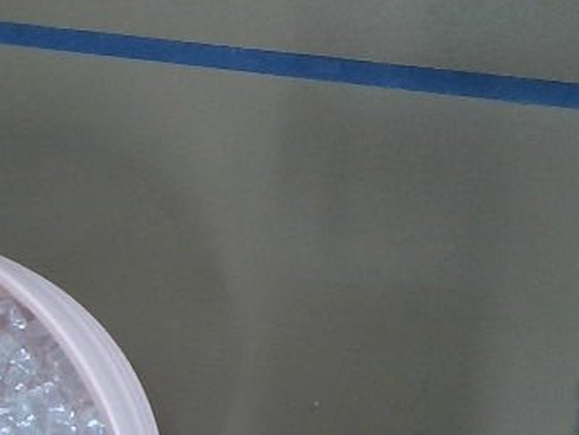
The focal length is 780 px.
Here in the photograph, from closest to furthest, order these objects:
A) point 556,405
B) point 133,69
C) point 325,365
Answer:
point 556,405 < point 325,365 < point 133,69

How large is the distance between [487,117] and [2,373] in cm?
20.9

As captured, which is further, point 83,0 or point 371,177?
point 83,0

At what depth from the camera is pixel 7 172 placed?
0.350 metres

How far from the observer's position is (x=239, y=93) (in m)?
0.327

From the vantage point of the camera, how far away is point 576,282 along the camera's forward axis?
29.6cm

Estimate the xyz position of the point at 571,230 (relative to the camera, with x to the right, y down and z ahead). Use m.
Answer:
(0.109, 0.005, 0.296)

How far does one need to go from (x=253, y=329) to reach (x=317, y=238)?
4.6cm

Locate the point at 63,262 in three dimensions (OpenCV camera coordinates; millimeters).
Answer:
(-97, 19, 343)

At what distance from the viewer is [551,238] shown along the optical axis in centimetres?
29.8

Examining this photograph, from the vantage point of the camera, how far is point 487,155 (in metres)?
0.304

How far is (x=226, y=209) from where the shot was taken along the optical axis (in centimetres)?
32.8

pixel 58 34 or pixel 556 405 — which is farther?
pixel 58 34

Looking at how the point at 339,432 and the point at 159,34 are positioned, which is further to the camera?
the point at 159,34

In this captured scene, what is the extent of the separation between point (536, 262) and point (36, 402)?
0.195 metres

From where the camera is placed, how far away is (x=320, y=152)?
1.047 ft

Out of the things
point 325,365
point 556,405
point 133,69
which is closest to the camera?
point 556,405

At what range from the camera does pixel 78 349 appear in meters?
0.236

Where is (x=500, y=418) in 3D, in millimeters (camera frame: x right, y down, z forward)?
(82, 78, 302)

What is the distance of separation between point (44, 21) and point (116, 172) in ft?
0.251

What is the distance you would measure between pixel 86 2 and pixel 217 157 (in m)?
0.092

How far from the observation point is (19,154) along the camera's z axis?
349 millimetres

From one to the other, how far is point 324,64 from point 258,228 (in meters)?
0.073
